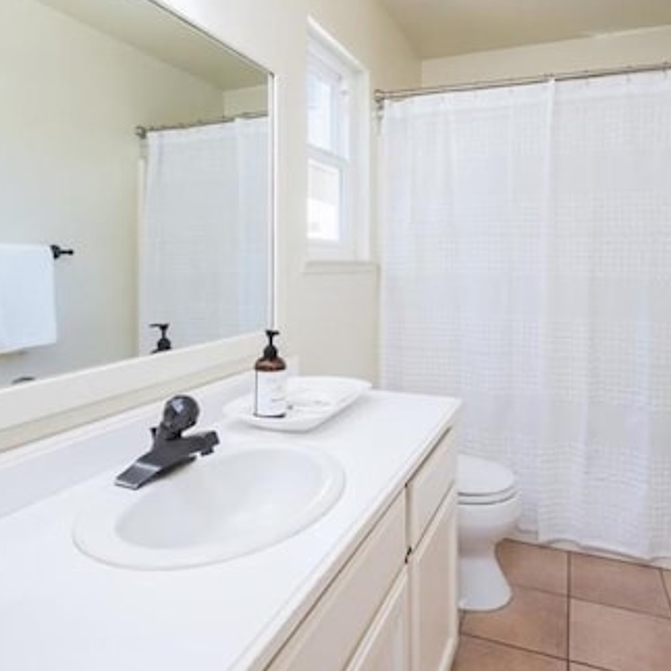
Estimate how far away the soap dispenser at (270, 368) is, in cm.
122.3
